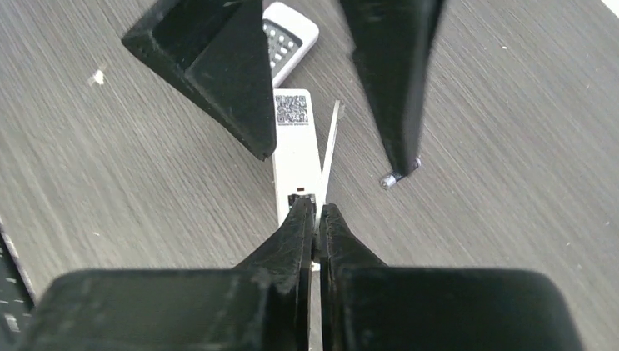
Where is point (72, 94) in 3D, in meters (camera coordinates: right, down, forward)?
(-0.188, -0.064, 0.291)

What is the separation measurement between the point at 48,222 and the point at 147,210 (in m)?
0.06

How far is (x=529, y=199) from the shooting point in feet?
1.10

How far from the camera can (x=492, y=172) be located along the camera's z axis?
0.34 meters

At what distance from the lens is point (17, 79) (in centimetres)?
28.7

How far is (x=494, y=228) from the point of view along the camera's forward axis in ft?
1.04

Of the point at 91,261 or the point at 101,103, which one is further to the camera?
the point at 101,103

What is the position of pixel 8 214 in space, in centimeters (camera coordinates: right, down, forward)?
(-20.5, 2.7, 25.3)

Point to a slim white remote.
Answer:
(292, 135)

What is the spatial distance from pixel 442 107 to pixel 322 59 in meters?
0.13

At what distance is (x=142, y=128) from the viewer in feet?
0.95

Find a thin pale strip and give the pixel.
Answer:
(330, 148)

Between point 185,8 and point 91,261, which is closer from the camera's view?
point 185,8

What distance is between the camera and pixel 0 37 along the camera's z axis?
0.30m

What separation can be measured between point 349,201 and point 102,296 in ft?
0.90

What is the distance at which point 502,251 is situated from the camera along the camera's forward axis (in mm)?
312

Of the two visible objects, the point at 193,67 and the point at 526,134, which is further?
the point at 526,134

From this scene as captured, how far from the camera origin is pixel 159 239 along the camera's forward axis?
0.868ft

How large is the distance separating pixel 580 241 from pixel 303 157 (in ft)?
0.91

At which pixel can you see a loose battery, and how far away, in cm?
(389, 181), 30.6 cm

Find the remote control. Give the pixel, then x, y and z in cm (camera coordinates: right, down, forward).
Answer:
[287,42], at (-2.0, -12.0, 32.6)
